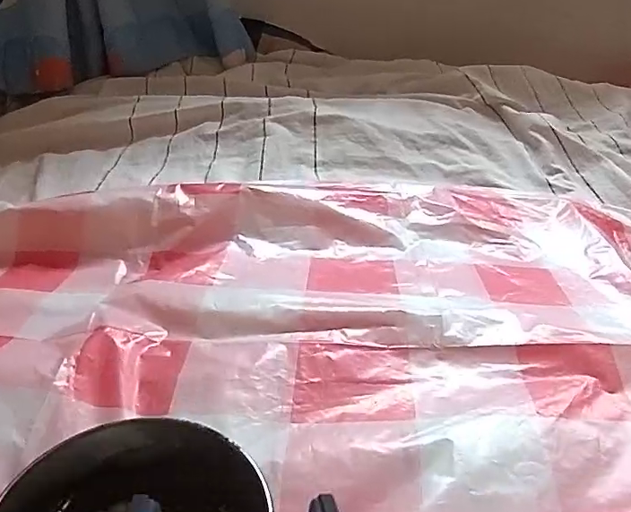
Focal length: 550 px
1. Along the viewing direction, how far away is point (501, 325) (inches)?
12 inches
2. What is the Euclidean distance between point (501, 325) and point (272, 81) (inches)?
23 inches
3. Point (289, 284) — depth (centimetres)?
34 centimetres
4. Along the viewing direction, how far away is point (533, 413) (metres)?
0.23 metres
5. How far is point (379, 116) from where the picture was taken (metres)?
0.62 metres
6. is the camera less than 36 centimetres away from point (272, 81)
no
